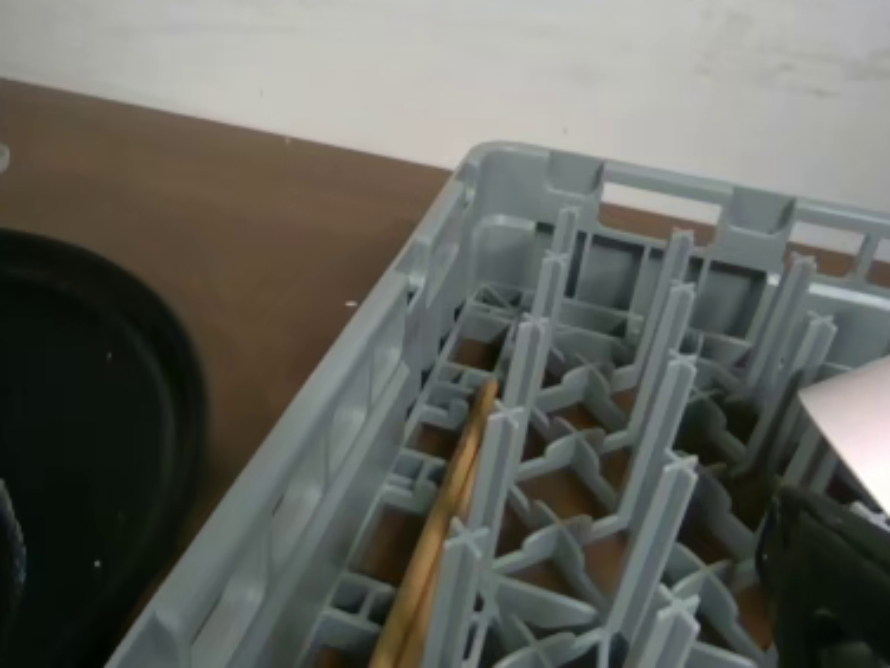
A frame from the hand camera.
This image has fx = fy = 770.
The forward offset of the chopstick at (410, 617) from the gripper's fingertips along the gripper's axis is 10.6 centimeters.
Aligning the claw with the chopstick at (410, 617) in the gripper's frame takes 1.0 centimeters to the right and 14.6 centimeters down.
